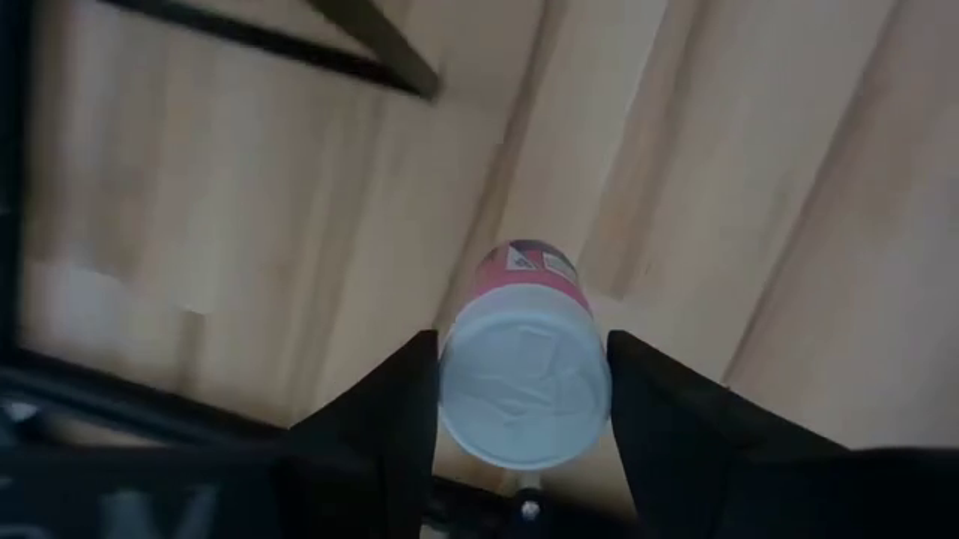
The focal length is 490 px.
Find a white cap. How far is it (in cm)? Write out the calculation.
Position in the image: (525, 379)
Opposite edges: (525, 285), (525, 469)
Size in pixels = 469 - 285 = 184 px
Physical size ≈ 3.8 cm
Depth = focal length * physical size / size in pixels = 490 * 3.8 / 184 = 10.1 cm
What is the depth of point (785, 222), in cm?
23.7
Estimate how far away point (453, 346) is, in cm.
9.6
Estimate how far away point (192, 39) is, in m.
0.24
